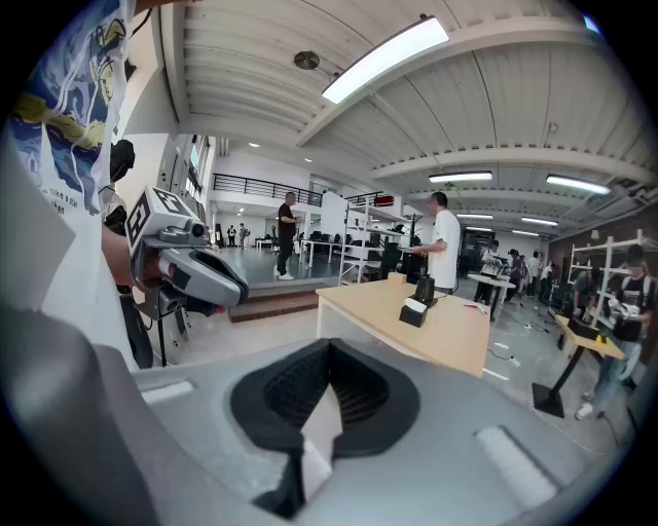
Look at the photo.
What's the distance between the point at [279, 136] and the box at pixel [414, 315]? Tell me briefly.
About 2.94 m apart.
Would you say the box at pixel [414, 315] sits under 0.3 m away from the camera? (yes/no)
no
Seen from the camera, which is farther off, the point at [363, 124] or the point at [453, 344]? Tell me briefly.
The point at [363, 124].
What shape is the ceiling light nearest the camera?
It is a long, narrow rectangle.
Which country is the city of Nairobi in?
Kenya
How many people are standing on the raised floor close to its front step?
Just one
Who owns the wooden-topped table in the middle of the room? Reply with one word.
Unknown
